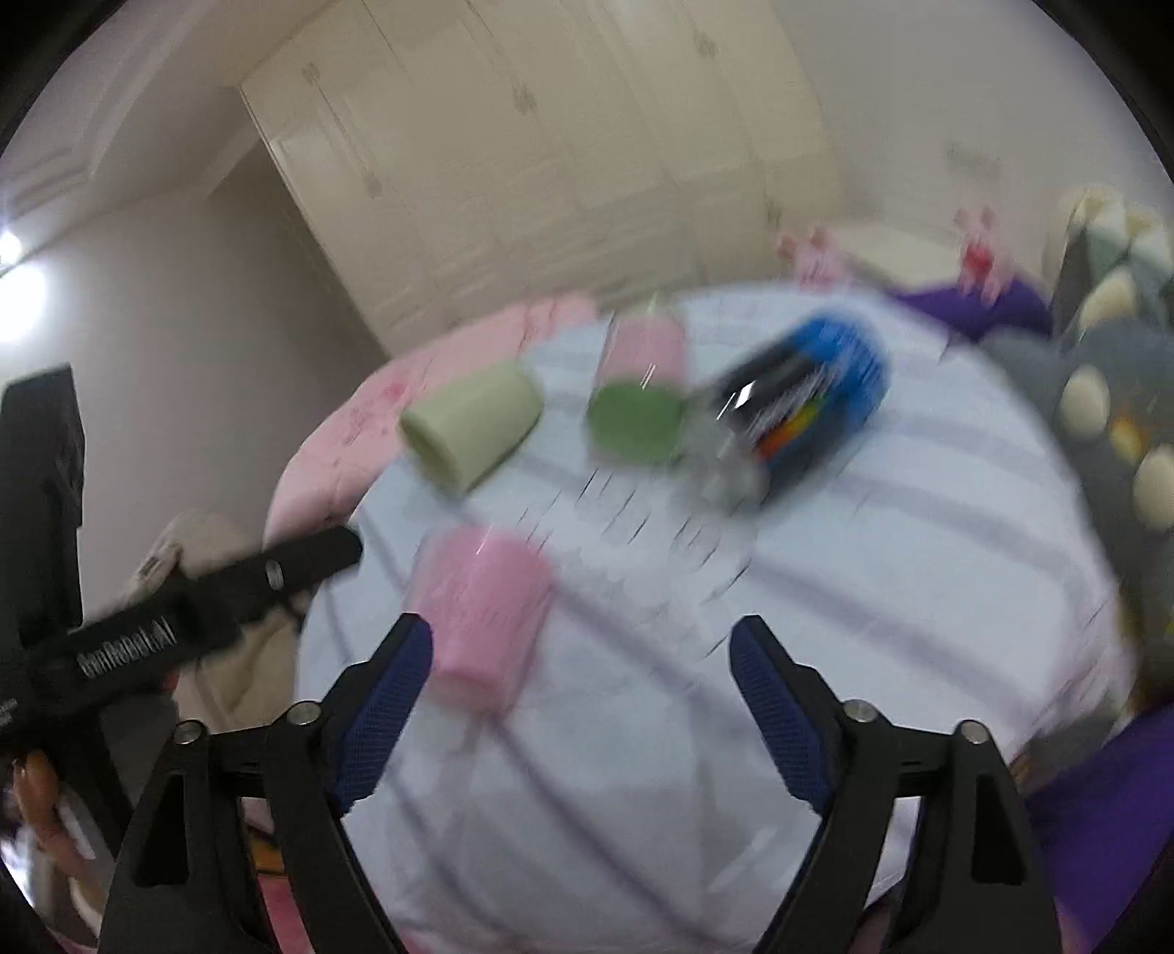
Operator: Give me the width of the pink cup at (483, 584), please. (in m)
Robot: About 0.061 m.
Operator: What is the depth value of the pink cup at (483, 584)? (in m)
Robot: About 0.185 m.
